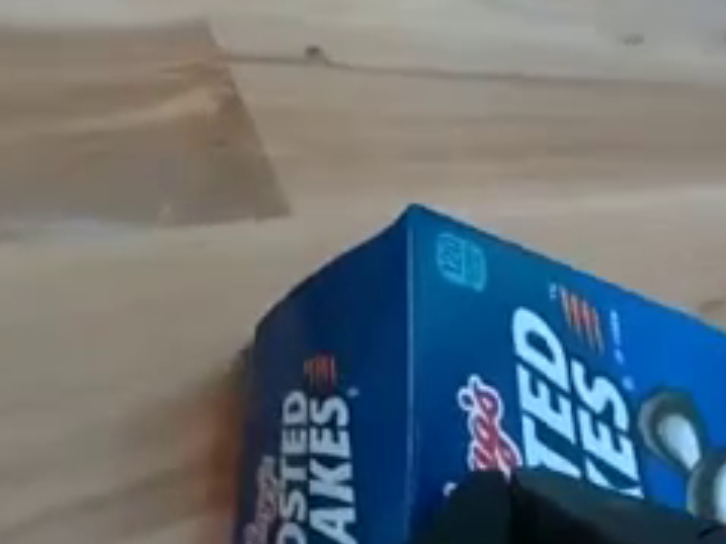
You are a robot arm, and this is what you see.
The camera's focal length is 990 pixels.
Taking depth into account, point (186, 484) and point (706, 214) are 14.9 cm apart.
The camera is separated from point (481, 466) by 11.1 cm.
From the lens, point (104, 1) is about 15.3 cm away.
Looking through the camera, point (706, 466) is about 13.2 cm away.
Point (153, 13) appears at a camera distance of 15.8 cm.
